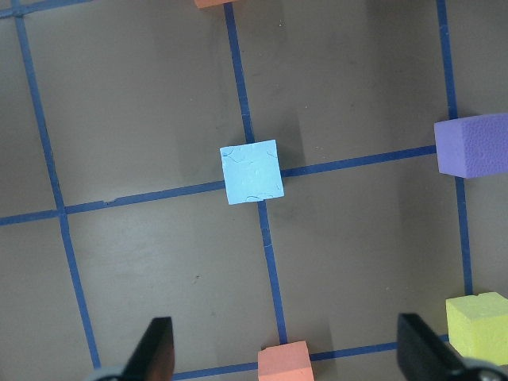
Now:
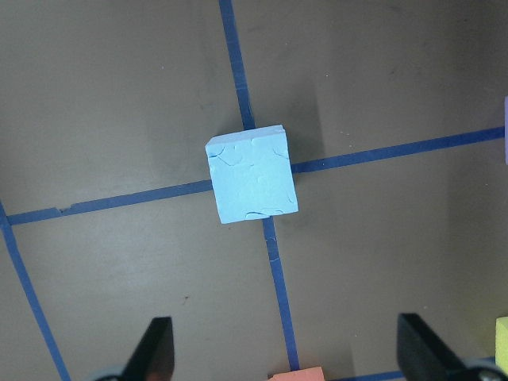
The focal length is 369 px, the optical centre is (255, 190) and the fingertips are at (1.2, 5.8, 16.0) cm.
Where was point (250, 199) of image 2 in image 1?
[249, 186]
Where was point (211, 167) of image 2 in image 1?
[223, 163]
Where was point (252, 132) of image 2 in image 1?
[252, 143]
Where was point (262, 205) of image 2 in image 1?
[258, 191]
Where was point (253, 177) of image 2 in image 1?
[252, 170]
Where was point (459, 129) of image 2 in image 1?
[403, 146]
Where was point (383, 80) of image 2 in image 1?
[346, 111]
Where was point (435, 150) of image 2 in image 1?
[386, 161]
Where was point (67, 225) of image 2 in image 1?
[110, 215]
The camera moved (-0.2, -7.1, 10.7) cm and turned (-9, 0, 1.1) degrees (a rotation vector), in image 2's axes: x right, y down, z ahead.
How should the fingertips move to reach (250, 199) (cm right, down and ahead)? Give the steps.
In image 1: (249, 186)
Lens distortion: small
Corrected for the turn = (249, 186) rotated by (9, 0, -1.1) degrees = (248, 128)
Shift in y = 128 − 199 = -71 px
Pixels from centre = 128 − 190 = -62 px
Depth = (focal length × move down − pixels from centre × move ahead) ÷ shift = (369 × (-7.1) − (-62) × 10.7) ÷ (-71) = (-2619.9 − (-663.4)) ÷ (-71) = -1956.5 ÷ (-71) = 27.6 cm
Right of the camera = (x − centre x) × depth ÷ focal length = (250 − 255) × 27.6 ÷ 369 = -0.4 cm
Down from the camera = (y − centre y) × depth ÷ focal length = (199 − 190) × 27.6 ÷ 369 = 0.7 cm
From the fingertips = (right, down, depth) − fingertips = (-0.4, 0.7, 27.6) − (1.2, 5.8, 16.0) = (-1.6, -5.1, 11.6) cm
If I closed now, would that point be between the fingertips? no
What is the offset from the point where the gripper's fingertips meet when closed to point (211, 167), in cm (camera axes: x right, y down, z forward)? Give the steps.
In image 1: (223, 163)
Lens distortion: small
Corrected for the turn = (223, 163) rotated by (9, 0, -1.1) degrees = (221, 104)
Shift in y = 104 − 167 = -63 px
Pixels from centre = 104 − 190 = -86 px
Depth = (focal length × move down − pixels from centre × move ahead) ÷ shift = (369 × (-7.1) − (-86) × 10.7) ÷ (-63) = (-2619.9 − (-920.2)) ÷ (-63) = -1699.7 ÷ (-63) = 27.0 cm
Right of the camera = (x − centre x) × depth ÷ focal length = (211 − 255) × 27.0 ÷ 369 = -3.2 cm
Down from the camera = (y − centre y) × depth ÷ focal length = (167 − 190) × 27.0 ÷ 369 = -1.7 cm
From the fingertips = (right, down, depth) − fingertips = (-3.2, -1.7, 27.0) − (1.2, 5.8, 16.0) = (-4.4, -7.5, 11.0) cm
If I closed now, would that point be between the fingertips? no
